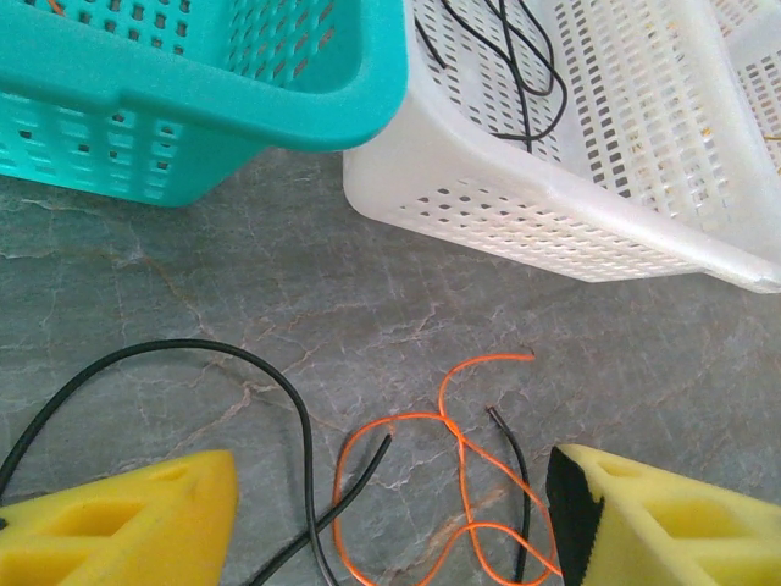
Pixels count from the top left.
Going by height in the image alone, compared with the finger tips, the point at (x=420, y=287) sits higher.
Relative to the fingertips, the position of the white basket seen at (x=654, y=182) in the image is higher.
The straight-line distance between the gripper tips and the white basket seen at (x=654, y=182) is 304 mm.
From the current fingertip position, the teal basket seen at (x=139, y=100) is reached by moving 46 mm to the left, 66 mm up and 22 mm forward.
